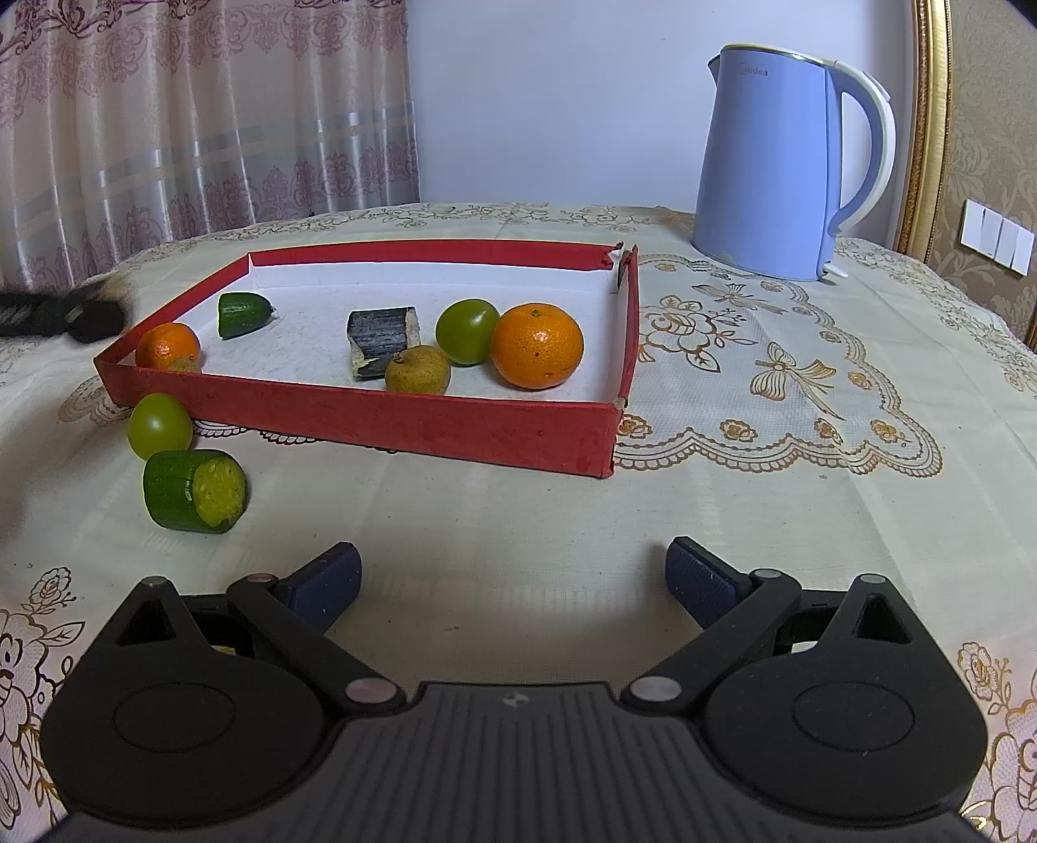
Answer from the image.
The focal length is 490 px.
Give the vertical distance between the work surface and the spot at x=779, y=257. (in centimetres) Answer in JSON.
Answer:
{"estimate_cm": 1.7}
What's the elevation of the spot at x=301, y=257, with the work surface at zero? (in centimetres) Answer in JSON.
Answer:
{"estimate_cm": 2.6}
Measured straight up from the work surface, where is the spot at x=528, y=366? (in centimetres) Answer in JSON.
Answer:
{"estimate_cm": 2.0}
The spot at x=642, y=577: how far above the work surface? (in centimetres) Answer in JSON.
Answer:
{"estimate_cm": 0.0}
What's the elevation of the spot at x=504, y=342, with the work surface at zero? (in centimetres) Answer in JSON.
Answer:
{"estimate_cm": 2.8}
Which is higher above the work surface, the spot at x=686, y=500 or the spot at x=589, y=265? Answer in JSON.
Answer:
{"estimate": "spot at x=589, y=265"}
